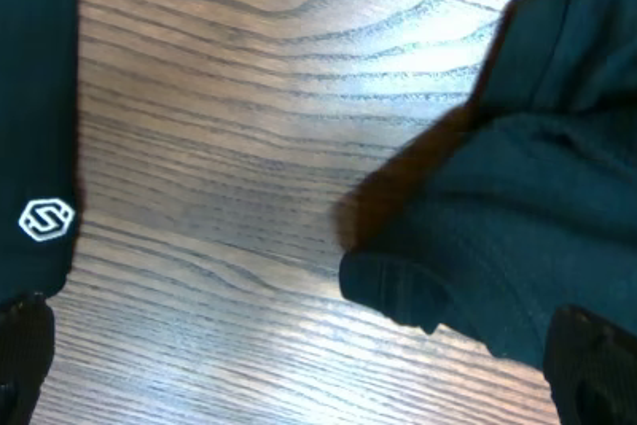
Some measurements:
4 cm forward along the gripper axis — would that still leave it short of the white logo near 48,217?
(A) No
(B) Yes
(B)
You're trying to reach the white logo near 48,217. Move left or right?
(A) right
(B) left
(B)
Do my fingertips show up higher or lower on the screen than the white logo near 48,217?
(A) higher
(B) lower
(B)
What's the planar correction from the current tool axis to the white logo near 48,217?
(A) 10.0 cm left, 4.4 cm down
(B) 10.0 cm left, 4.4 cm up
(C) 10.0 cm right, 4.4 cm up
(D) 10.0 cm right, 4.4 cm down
(A)
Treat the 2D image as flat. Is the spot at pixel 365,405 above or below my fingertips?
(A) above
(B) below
(B)
